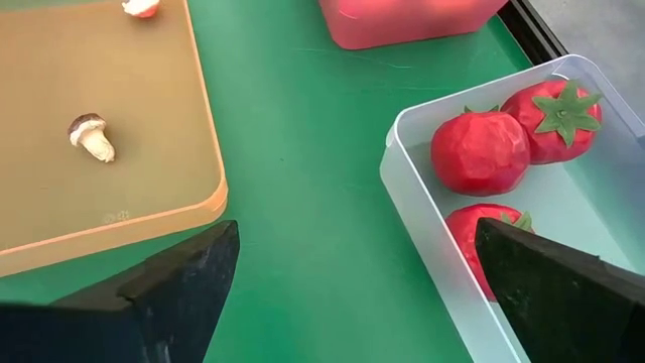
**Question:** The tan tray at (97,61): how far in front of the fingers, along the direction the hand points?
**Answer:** about 20 cm

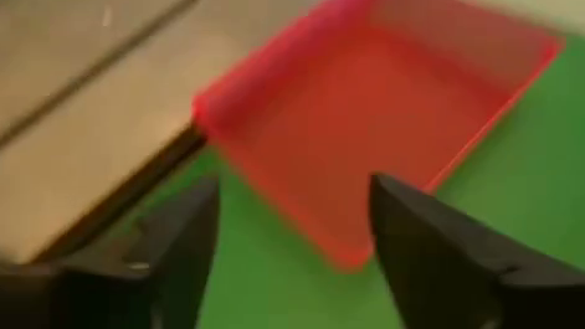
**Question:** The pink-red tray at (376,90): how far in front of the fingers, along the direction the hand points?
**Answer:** about 29 cm

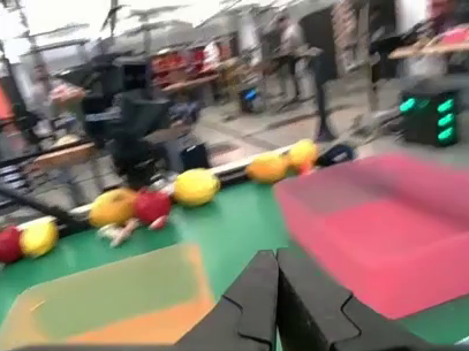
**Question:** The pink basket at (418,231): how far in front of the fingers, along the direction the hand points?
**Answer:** about 31 cm

